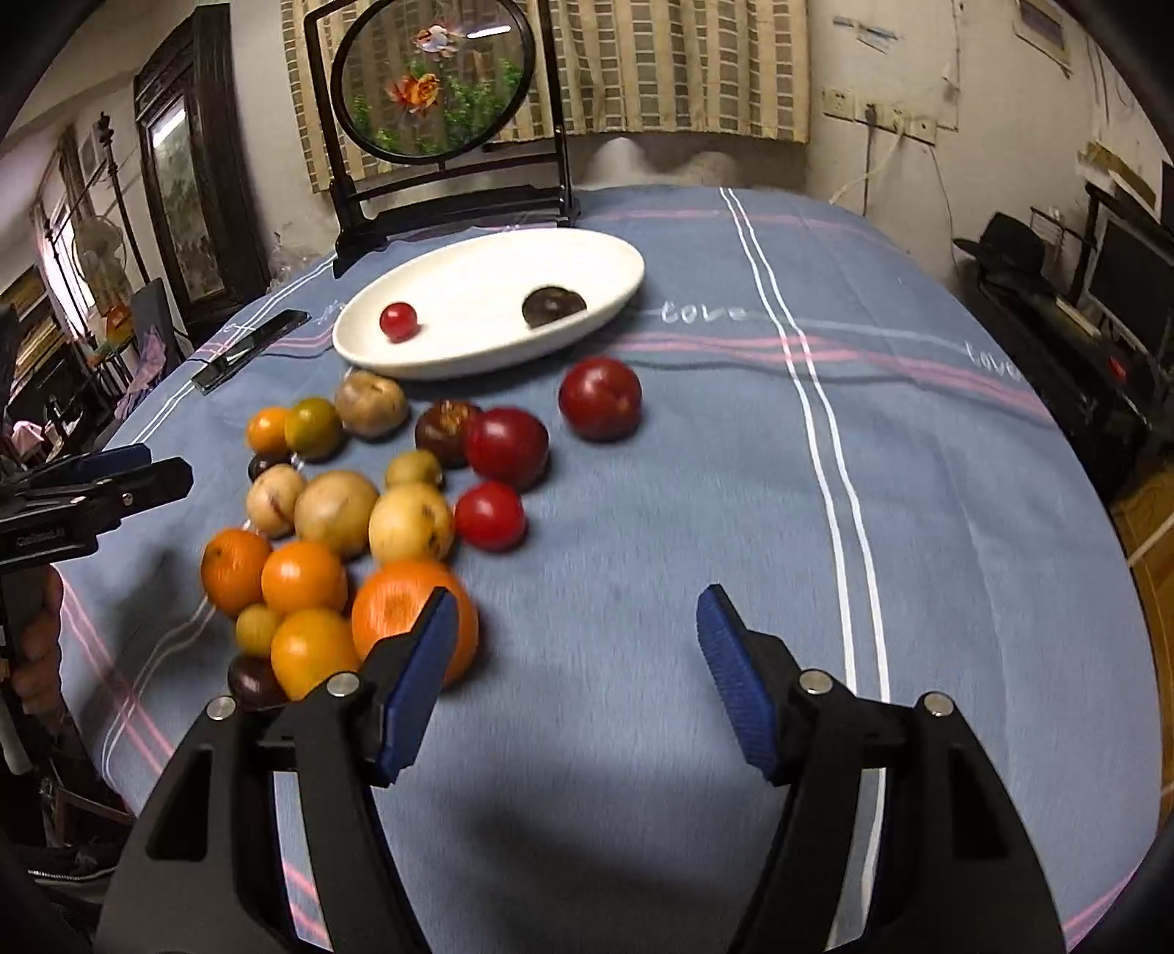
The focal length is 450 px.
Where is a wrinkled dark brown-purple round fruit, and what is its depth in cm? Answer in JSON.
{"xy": [552, 303], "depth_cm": 28.8}
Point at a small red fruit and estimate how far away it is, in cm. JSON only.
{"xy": [491, 518], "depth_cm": 17.6}
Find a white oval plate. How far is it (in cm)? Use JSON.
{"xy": [467, 289], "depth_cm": 38.1}
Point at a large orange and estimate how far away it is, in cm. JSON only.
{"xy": [234, 558], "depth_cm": 15.9}
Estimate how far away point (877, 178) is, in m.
0.785
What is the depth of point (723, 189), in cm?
56.5
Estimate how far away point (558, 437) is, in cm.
23.3
